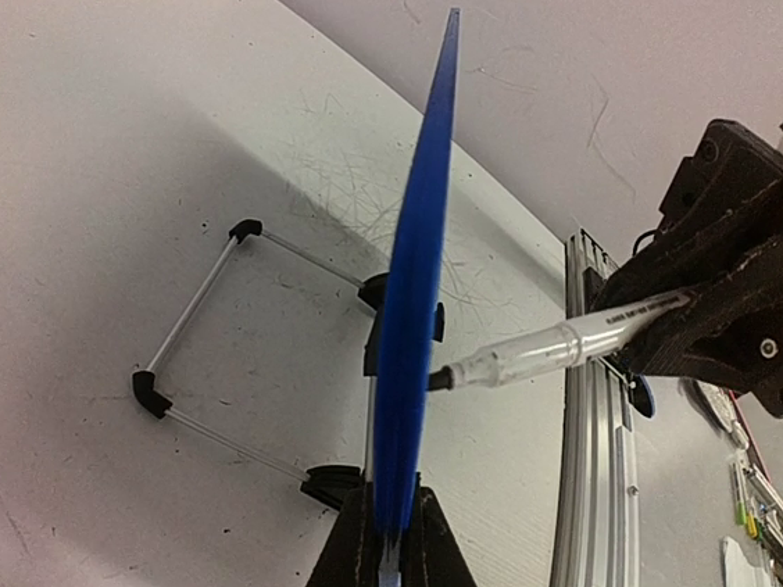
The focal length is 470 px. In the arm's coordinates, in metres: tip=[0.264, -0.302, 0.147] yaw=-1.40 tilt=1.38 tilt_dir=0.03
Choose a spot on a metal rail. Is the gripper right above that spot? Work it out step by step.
Metal rail: at (596, 466)
Going straight down, the gripper lands at: (214, 582)
Gap right in the image ≈ 0.313 m
Gap up in the image ≈ 0.137 m
Image right, in the arm's axes = (cos(yaw), sin(yaw)) = (cos(-1.40), sin(-1.40)) = (0.170, -0.985)
Image up, in the arm's axes = (-sin(yaw), cos(yaw)) = (0.985, 0.170)
Move = gap right × image right + gap up × image up = 0.313 × (0.170, -0.985) + 0.137 × (0.985, 0.170) = (0.188, -0.285) m
Target = tip + move = (0.264, -0.302) + (0.188, -0.285) = (0.452, -0.587) m
Length of the move = √(0.188² + (-0.285)²) = 0.341 m
Lined up (within 0.02 m)? 0.341 ≥ 0.02, so no
